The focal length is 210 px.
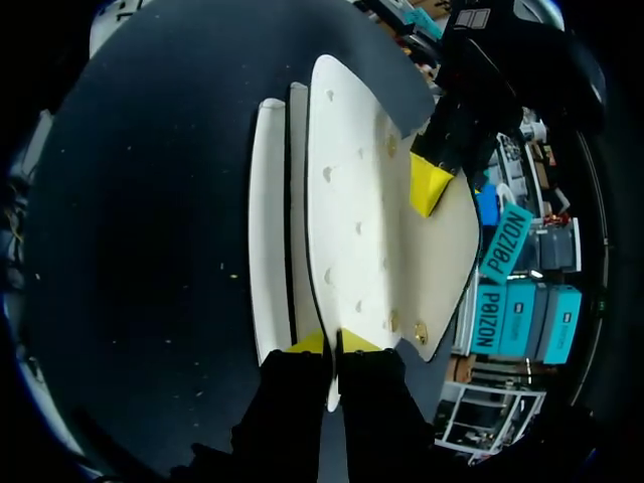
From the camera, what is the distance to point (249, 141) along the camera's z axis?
12.6 cm

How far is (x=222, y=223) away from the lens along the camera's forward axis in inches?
4.55

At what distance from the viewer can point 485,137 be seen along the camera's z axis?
9.4 cm

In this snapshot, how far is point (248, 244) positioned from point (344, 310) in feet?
0.235

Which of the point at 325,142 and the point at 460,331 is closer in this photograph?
the point at 325,142

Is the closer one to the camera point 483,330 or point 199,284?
point 199,284

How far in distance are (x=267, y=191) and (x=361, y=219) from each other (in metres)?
0.064

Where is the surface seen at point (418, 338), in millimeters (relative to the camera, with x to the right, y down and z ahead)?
(65, 68, 145)

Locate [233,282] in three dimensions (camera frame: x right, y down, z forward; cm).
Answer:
(-6.1, 1.9, 12.0)

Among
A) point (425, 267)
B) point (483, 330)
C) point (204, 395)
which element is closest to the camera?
point (204, 395)

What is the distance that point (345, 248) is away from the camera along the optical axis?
11.8cm

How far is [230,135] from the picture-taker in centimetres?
11.6

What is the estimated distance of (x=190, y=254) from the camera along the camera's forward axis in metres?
0.102

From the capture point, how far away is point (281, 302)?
0.436 ft

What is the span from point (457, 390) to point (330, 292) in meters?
3.527

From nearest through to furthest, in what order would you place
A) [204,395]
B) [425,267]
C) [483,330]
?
1. [204,395]
2. [425,267]
3. [483,330]

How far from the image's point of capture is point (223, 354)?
11.0 cm

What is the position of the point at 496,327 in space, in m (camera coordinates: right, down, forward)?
(0.771, 0.364, 0.743)

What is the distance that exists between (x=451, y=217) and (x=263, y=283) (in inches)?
4.97

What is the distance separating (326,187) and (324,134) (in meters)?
0.029

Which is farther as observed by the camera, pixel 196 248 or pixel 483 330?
pixel 483 330

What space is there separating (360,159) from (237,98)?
0.104 metres

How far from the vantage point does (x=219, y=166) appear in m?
0.113
